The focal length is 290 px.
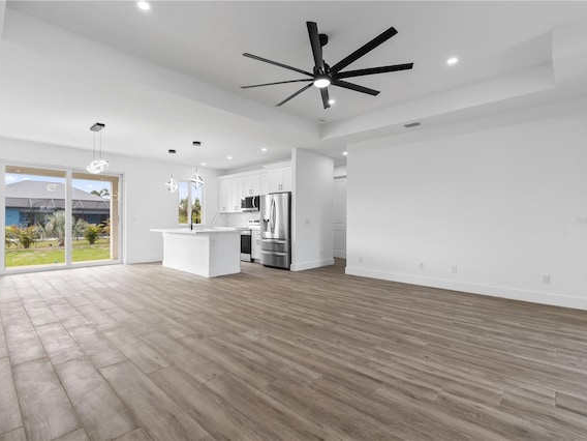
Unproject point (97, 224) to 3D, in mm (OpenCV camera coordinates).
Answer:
(-5130, 94, 7374)

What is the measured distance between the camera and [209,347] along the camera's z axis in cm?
267

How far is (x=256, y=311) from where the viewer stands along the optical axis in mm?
3766

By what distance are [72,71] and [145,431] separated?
12.1 feet

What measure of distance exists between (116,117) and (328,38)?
363cm

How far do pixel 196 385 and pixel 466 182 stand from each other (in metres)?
5.05

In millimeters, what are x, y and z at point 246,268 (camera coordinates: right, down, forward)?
(-1180, 1186, 7129)

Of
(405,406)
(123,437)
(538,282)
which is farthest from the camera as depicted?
(538,282)

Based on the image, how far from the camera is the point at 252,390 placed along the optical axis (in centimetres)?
201

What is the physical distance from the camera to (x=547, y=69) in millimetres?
3849

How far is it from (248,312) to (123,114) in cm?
366

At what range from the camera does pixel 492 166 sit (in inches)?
190

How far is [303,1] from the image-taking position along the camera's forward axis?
2687mm

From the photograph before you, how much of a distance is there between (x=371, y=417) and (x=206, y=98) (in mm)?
4187

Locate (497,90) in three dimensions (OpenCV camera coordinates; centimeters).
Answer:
(284, -182, 418)

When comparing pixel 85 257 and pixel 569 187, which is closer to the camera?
pixel 569 187

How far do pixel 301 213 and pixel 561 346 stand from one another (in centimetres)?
492

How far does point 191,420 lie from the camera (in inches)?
66.5

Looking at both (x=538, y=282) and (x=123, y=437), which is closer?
(x=123, y=437)

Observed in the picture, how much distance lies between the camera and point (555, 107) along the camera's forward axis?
4.35 m

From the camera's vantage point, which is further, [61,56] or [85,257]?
[85,257]

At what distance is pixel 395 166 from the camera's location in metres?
5.89

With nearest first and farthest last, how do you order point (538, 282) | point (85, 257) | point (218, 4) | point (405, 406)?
1. point (405, 406)
2. point (218, 4)
3. point (538, 282)
4. point (85, 257)
